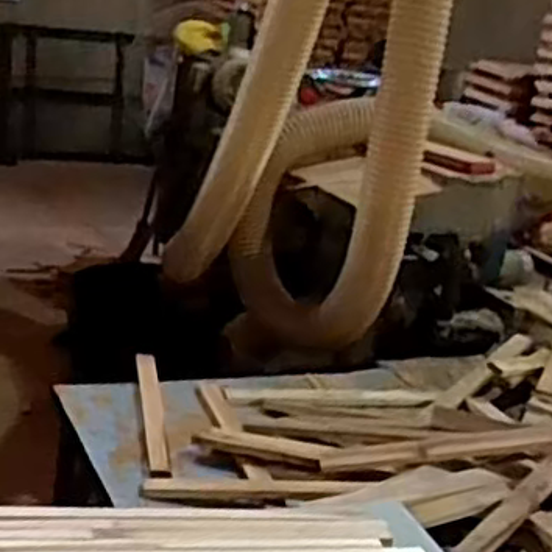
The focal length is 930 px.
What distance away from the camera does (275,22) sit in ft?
6.35

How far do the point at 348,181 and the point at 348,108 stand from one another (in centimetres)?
50.2

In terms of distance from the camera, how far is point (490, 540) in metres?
1.30

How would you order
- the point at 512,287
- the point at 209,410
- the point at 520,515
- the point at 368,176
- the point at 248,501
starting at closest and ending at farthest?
the point at 520,515
the point at 248,501
the point at 209,410
the point at 368,176
the point at 512,287

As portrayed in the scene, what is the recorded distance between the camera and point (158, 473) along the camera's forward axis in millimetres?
1552

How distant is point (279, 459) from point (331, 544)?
648 millimetres

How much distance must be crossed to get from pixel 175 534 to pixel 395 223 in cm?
118.5

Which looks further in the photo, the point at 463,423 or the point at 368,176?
the point at 368,176

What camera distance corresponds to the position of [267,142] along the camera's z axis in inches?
82.49

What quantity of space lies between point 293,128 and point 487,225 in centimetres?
52.3

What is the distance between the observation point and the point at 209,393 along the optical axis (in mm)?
1838

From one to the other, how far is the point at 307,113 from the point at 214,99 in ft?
1.41

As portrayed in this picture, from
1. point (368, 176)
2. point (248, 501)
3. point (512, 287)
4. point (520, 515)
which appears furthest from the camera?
point (512, 287)

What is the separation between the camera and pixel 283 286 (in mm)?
2302

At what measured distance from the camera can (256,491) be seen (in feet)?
5.01

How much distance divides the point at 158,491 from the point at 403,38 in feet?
3.23

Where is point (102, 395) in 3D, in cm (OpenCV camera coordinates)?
(-34.8, 23.9, 183.8)

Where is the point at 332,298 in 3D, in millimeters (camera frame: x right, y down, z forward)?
(124, 51, 2080)

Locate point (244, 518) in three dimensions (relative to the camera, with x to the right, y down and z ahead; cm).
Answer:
(-3.3, 25.3, 96.3)

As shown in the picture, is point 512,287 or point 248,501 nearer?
point 248,501

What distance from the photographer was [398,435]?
1677 mm

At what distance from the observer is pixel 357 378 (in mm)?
1979

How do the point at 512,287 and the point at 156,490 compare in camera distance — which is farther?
the point at 512,287
